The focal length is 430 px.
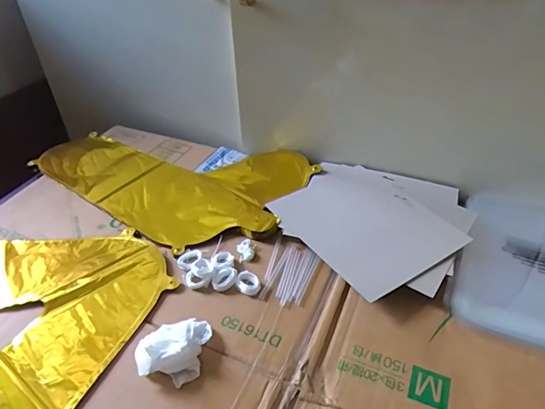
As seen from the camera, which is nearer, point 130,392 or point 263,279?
point 130,392

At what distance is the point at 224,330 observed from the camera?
42.6cm

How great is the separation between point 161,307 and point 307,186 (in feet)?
0.846

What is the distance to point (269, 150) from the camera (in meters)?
0.671

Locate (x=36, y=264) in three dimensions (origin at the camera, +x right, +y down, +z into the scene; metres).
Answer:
(-0.274, 0.070, 0.494)

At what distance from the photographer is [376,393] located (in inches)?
14.82

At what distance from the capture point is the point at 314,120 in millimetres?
673

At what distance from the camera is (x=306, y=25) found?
60.6 cm

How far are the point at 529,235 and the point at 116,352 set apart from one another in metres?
0.489

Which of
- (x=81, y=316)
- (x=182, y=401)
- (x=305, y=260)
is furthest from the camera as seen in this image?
(x=305, y=260)

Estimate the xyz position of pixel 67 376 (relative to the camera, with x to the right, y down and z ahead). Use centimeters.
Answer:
(-18.8, 15.8, 39.1)

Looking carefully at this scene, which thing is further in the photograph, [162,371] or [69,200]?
[69,200]

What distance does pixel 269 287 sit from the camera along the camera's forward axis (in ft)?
1.536

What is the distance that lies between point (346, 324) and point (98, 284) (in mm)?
272

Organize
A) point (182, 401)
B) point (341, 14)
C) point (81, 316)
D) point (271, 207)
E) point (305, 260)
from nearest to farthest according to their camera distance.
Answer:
point (182, 401) < point (81, 316) < point (305, 260) < point (271, 207) < point (341, 14)

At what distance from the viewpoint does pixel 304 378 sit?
38.8 centimetres

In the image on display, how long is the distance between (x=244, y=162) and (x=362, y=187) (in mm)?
190

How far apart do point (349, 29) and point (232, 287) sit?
16.71 inches

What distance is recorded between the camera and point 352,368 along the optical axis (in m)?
0.395

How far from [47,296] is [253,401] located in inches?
9.94

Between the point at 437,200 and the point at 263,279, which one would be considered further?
the point at 437,200

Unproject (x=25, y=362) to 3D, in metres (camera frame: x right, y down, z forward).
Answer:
(-0.232, 0.148, 0.399)

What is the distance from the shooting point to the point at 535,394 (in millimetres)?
374
